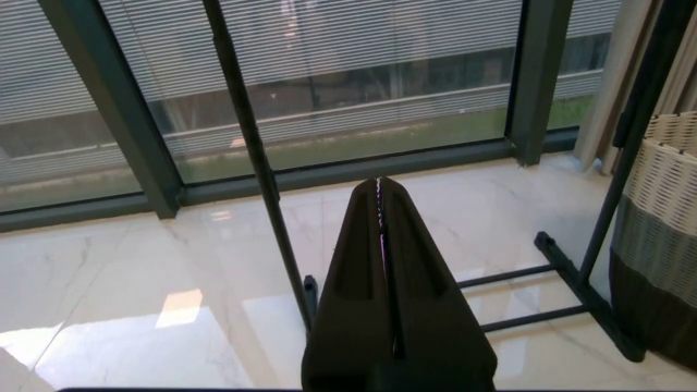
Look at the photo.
Query: From where this photo was taken, how far away is the spot at x=123, y=240?
Result: 1.38 meters from the camera.
Query: From where this photo was taken, how far away is the spot at x=540, y=113?
Result: Around 1.39 meters.
Query: From where this photo was taken, how far away is the spot at x=578, y=58?
Result: The depth is 1.40 meters.
Query: Looking at this photo, what's the depth of the spot at x=463, y=84?
Result: Approximately 1.45 meters.
Query: Range to the spot at x=603, y=135?
Result: 1.33 meters.
Query: Find the distance between the spot at x=427, y=141 and the camera.
Result: Maybe 1.58 meters.
Query: How far does the spot at x=505, y=179 lie from the point of view of this shot?
Result: Roughly 1.44 meters.
